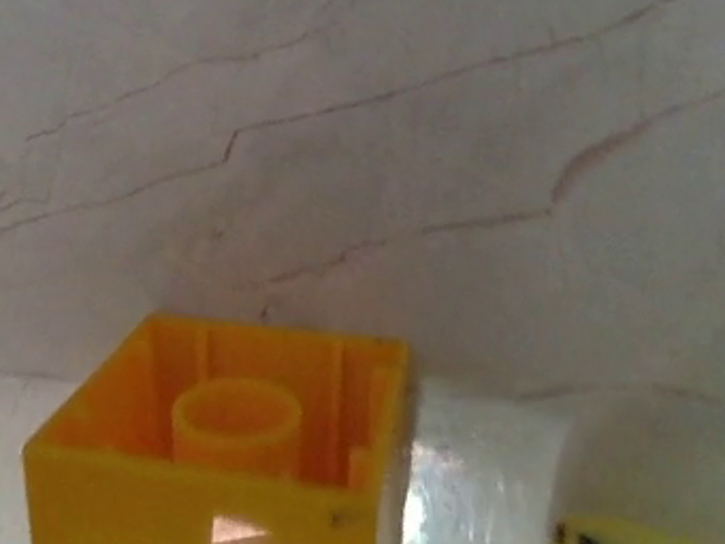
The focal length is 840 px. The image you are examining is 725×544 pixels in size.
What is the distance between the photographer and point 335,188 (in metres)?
0.092

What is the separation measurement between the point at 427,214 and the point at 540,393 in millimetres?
24

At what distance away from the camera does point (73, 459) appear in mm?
71

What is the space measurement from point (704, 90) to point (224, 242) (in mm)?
51

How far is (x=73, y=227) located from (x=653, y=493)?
0.073 metres

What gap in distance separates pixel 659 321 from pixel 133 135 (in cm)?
6.0

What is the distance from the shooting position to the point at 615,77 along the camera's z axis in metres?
0.085

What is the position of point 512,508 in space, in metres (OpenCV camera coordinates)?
(0.017, 0.028, 0.102)

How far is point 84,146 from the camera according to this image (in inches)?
3.70

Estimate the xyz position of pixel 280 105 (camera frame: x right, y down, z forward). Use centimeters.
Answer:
(-0.9, -1.8, 9.0)

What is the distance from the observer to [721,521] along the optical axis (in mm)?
99

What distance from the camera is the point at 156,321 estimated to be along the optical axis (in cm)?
9.8

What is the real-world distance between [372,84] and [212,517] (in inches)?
1.81

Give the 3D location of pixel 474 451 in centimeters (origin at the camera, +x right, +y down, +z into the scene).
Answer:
(1.3, 2.1, 10.1)

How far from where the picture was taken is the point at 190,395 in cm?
8.6

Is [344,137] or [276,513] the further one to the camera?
[344,137]

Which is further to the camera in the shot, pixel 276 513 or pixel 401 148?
pixel 401 148

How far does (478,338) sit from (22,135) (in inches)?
2.27

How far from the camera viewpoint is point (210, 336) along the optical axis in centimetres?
9.7

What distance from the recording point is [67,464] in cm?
7.1
